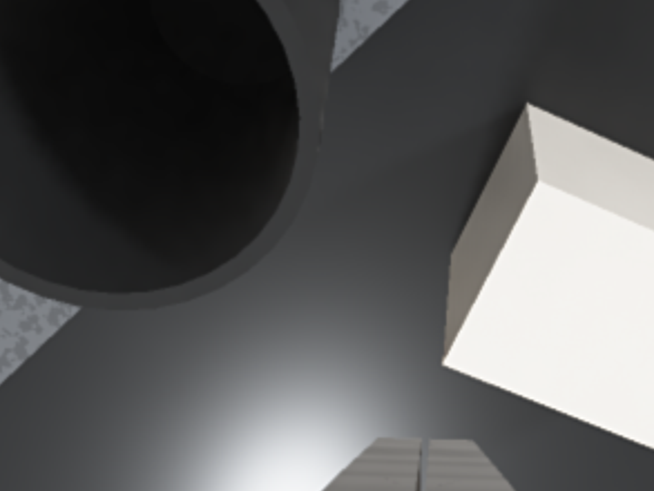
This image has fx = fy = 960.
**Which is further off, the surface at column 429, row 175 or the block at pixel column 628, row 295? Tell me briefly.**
The surface at column 429, row 175 is more distant.

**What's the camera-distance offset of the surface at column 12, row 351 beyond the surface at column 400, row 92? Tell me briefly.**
Looks like 47 millimetres.

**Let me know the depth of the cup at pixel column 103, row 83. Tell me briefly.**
Maybe 202 millimetres.

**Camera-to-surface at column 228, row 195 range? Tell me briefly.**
Roughly 178 millimetres.

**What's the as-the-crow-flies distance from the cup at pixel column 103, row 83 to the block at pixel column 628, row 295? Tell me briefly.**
114 millimetres

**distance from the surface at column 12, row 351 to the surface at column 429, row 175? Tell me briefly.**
Estimated: 123 millimetres.

